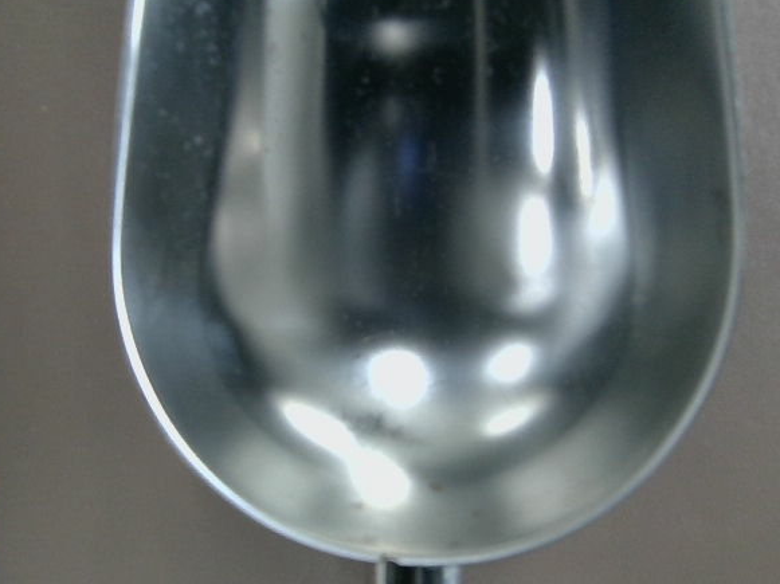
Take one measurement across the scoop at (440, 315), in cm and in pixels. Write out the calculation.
Real span ≈ 13.3 cm
Edges: (118, 315), (730, 315)
Apparent span = 730 − 118 = 612 px
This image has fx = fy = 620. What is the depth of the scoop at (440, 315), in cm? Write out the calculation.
Distance = focal length × real span / apparent span = 620 × 13.3 / 612 = 13.5 cm
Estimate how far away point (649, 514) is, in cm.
17.4
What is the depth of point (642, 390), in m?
0.133
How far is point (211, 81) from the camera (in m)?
0.138
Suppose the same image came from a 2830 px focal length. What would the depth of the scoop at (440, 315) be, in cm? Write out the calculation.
Distance = focal length × real span / apparent span = 2830 × 13.3 / 612 = 61.5 cm
